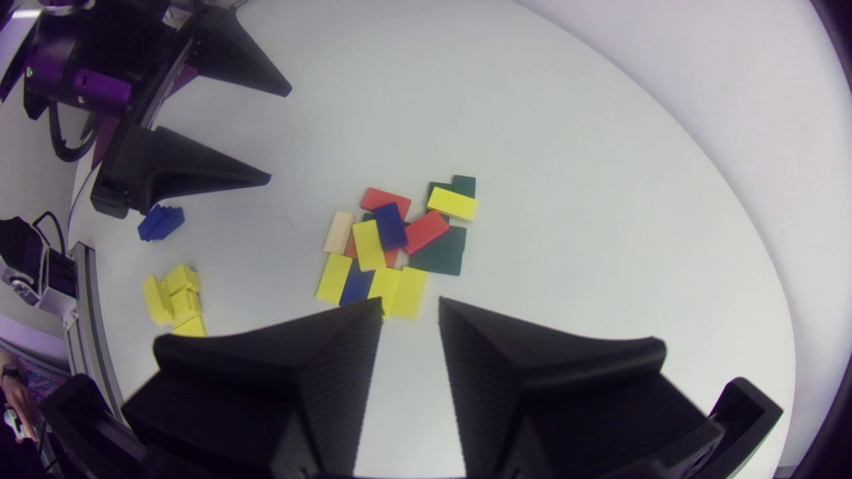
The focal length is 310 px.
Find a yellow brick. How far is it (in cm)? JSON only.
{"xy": [448, 201], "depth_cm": 26.6}
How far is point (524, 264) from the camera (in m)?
0.253
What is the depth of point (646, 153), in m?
0.309
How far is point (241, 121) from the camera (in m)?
0.336
